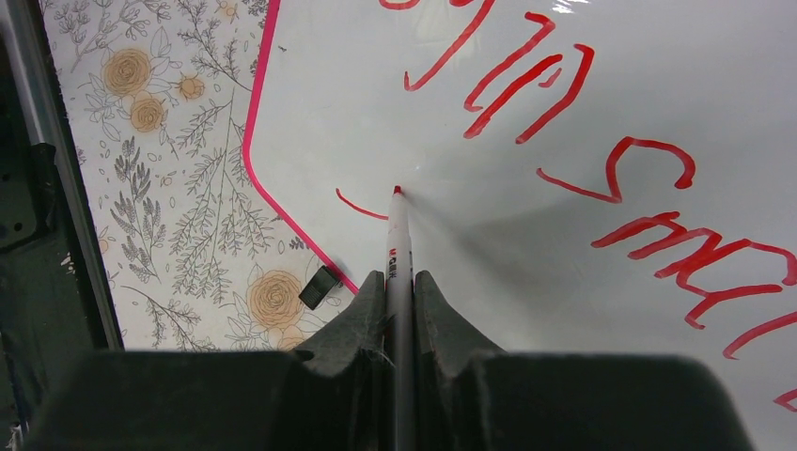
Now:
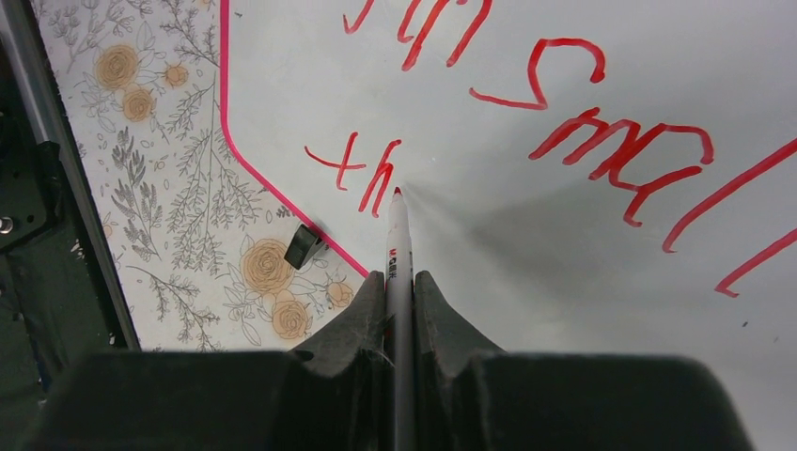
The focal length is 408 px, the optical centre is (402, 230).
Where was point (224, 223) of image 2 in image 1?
[232, 249]
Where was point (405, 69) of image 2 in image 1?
[467, 136]
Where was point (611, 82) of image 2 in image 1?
[697, 190]
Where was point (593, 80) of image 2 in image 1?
[678, 186]
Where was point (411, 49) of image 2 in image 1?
[477, 119]
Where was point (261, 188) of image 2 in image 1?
[275, 216]
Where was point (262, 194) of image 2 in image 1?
[276, 222]
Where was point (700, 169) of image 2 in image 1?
[780, 289]
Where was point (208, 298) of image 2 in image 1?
[209, 327]
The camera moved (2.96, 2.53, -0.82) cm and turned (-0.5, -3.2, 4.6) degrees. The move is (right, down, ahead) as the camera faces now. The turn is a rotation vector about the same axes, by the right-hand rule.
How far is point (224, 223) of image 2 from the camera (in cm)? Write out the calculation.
Same point in image 1: (232, 249)
Lens distortion: small
With the camera's turn undone = (232, 249) rotated by (0.5, 3.2, -4.6) degrees = (260, 257)
Disparity in x = 260 - 224 = 36 px
Pixels from centre = 260 - 402 = -142 px
Depth = (focal length * move right - pixels from centre * move ahead) / disparity = (408 * 2.96 - (-142) * (-0.82)) / 36 = (1207.68 - 116.44) / 36 = 1091.24 / 36 = 30.3 cm
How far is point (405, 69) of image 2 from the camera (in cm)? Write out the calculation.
Same point in image 1: (467, 136)
Lens distortion: small
With the camera's turn undone = (467, 136) rotated by (0.5, 3.2, -4.6) degrees = (483, 125)
Disparity in x = 483 - 405 = 78 px
Pixels from centre = 483 - 402 = 81 px
Depth = (focal length * move right - pixels from centre * move ahead) / disparity = (408 * 2.96 - 81 * (-0.82)) / 78 = (1207.68 - (-66.42)) / 78 = 1274.1 / 78 = 16.3 cm
